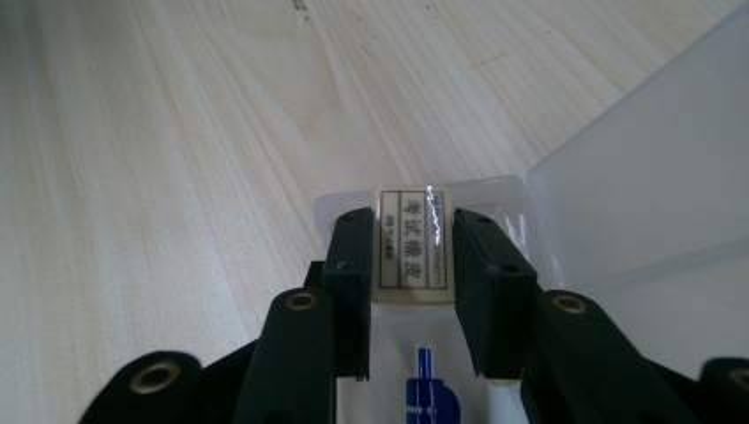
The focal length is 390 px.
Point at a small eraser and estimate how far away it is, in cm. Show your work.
Position in the image: (412, 249)
Opposite edges: (413, 188), (413, 302)
Size in the image = 302 − 188 = 114 px
Real size ≈ 2.7 cm
Distance = focal length × real size / size in the image = 390 × 2.7 / 114 = 9.2 cm
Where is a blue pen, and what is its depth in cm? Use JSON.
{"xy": [433, 403], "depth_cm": 11.4}
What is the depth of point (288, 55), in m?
0.178
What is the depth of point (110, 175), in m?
0.157
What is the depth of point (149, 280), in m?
0.140
